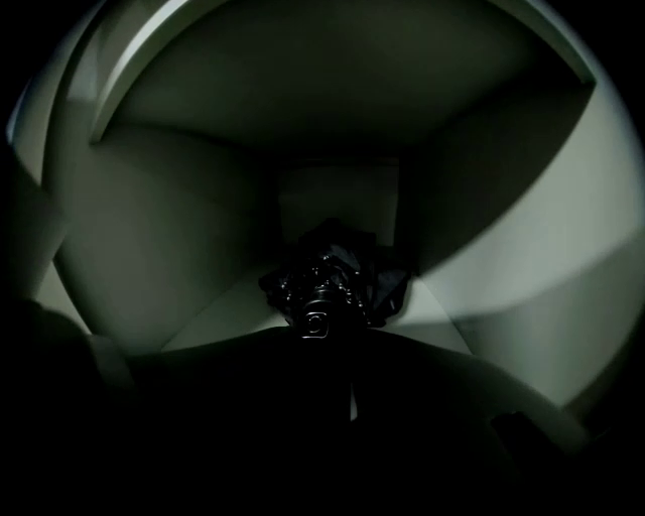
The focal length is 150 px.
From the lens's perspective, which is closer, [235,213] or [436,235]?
[436,235]

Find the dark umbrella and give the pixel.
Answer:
(328, 283)

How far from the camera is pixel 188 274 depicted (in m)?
0.137

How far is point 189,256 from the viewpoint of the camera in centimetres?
13.8

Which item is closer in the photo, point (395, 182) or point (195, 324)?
point (195, 324)

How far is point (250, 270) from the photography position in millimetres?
257

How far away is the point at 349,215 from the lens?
361mm

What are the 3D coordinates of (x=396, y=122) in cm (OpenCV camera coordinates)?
(8.8, -16.2, 13.7)

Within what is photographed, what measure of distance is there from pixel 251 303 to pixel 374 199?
13.06 inches

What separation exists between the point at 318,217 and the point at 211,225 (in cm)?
25.0

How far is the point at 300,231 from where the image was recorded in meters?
0.388

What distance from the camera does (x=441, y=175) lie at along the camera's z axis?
15.0 centimetres

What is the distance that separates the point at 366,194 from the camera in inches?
13.32

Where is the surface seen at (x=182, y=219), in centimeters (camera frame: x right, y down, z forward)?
(-15.0, -4.0, 12.6)

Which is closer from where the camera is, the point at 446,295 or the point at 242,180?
the point at 446,295

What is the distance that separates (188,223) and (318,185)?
0.286 metres

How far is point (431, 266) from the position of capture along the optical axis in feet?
0.608

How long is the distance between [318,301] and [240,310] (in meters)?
0.119
